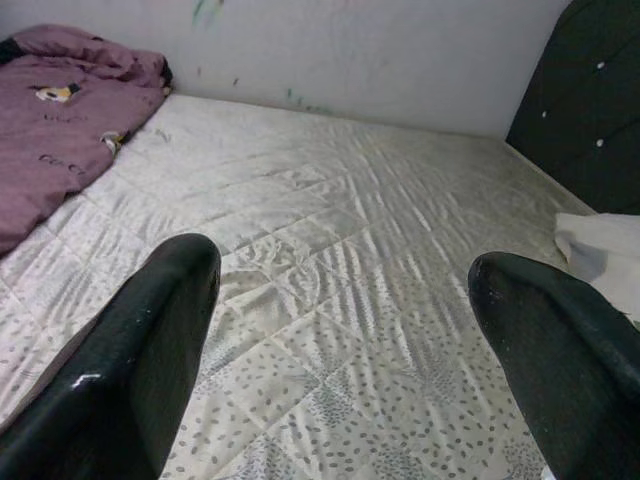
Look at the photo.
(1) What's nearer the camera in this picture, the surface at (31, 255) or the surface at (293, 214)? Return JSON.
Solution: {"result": "surface at (31, 255)"}
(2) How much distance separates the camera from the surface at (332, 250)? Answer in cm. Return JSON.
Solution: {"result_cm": 74.3}
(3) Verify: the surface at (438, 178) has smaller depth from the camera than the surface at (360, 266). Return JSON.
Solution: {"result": false}
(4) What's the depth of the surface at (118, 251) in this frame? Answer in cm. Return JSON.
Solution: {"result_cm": 64.2}
